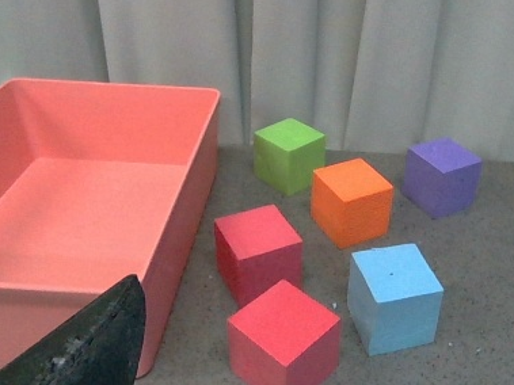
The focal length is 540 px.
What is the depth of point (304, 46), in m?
0.644
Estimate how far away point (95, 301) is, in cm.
8.9
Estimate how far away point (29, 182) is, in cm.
62.1
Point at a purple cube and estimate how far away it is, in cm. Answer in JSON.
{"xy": [442, 172], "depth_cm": 57.2}
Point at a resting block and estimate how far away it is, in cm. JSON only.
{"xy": [258, 247], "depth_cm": 45.4}
